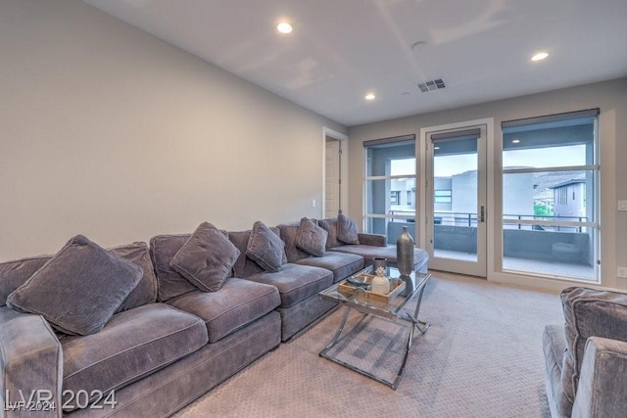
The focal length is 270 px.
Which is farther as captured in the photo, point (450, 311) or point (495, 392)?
point (450, 311)

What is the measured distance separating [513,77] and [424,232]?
8.33 ft

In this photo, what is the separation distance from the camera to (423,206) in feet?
15.6

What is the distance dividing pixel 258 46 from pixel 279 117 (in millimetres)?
1280

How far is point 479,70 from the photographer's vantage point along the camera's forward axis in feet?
10.4

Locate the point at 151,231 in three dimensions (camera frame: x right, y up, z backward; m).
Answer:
(-1.49, -0.21, -2.47)

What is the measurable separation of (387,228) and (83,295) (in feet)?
15.3

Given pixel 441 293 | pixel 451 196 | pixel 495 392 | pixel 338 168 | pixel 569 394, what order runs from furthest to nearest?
pixel 338 168 → pixel 451 196 → pixel 441 293 → pixel 495 392 → pixel 569 394

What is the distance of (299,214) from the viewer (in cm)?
430

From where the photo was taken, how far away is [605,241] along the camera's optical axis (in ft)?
11.3

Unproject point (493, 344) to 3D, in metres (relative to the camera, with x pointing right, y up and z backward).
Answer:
(1.56, -1.17, -2.34)

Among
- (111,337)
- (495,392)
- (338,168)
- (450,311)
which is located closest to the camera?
(111,337)

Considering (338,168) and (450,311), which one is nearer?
(450,311)

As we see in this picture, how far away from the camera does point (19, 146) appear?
1.79 metres

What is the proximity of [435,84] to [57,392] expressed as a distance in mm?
4319

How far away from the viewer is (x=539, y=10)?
2139mm

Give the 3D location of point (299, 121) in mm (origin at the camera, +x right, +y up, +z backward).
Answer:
(-225, 1382, -4277)

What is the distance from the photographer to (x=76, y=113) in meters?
2.03

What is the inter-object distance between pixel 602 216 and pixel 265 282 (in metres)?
4.28

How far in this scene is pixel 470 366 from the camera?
6.63 ft

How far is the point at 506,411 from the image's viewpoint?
1603 millimetres

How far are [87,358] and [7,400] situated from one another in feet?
0.91
